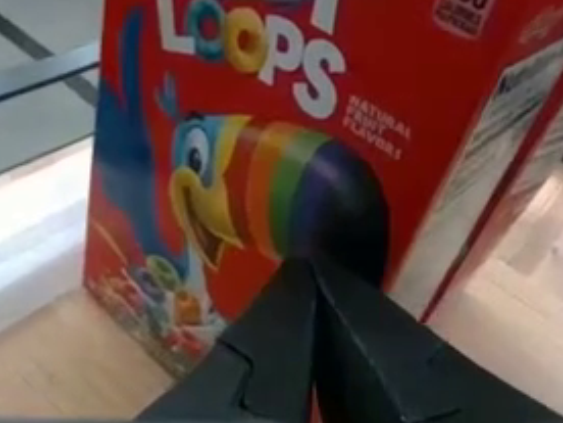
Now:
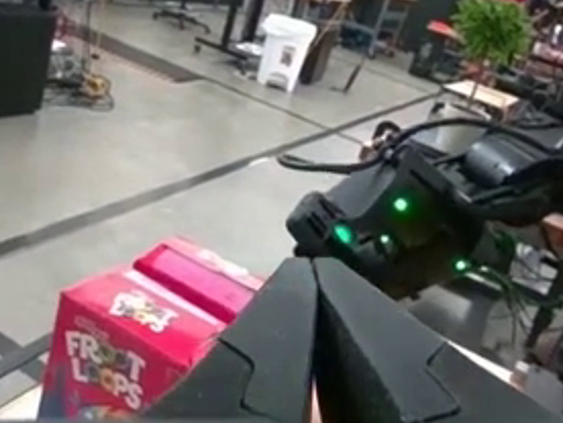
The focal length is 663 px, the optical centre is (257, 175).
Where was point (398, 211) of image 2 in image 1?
moved
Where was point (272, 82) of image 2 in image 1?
out of view
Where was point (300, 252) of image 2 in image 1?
moved
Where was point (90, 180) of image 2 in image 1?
out of view
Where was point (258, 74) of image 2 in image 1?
out of view
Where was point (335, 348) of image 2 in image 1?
on the gripper
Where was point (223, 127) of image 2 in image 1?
out of view
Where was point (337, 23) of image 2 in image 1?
out of view
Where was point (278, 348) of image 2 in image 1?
on the gripper
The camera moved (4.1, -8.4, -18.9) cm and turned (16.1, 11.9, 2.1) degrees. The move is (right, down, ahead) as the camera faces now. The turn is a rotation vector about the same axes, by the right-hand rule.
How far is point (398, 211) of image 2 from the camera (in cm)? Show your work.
Same point in image 1: it moved, so can't triangulate
Depth by eye ~ 51.6 cm
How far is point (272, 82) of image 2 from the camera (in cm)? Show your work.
Same point in image 1: out of view, so can't triangulate
Depth by eye ~ 580.3 cm
